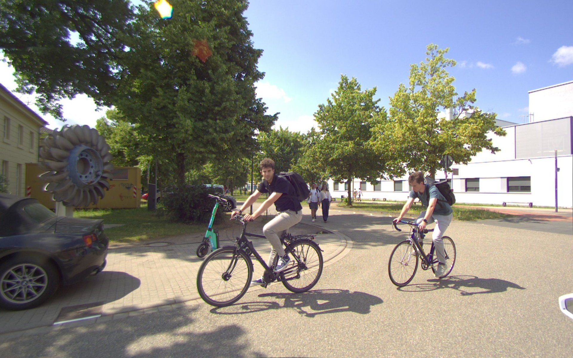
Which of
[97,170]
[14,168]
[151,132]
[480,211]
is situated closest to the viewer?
[97,170]

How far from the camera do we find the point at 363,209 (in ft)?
60.4

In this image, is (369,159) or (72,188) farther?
(369,159)

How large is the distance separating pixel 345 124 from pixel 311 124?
11.2 feet

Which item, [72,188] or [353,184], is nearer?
[72,188]

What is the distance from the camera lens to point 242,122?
11596 millimetres

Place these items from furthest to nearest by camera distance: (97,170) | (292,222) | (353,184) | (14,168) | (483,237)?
1. (353,184)
2. (14,168)
3. (97,170)
4. (483,237)
5. (292,222)

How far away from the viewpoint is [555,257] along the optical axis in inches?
241

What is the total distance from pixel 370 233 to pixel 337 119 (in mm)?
11953

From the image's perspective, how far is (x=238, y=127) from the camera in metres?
10.7

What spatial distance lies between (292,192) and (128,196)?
1777 cm

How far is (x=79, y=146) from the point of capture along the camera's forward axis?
8.84m

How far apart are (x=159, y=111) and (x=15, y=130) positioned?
67.3 feet

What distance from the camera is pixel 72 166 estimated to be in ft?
28.2

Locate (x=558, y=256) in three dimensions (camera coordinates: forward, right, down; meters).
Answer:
(6.28, 5.76, 1.54)

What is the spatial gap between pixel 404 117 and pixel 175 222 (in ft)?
40.8

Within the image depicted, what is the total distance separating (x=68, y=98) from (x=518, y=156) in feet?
125

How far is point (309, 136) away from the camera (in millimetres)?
23539

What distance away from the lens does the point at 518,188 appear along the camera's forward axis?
2913 cm

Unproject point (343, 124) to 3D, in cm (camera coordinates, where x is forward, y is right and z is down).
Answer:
(2020, 375, -374)

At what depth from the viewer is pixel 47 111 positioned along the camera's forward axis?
17796 millimetres

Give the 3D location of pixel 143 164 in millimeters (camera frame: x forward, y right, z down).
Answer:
(22560, -11157, -1218)

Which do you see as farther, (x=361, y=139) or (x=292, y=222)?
(x=361, y=139)
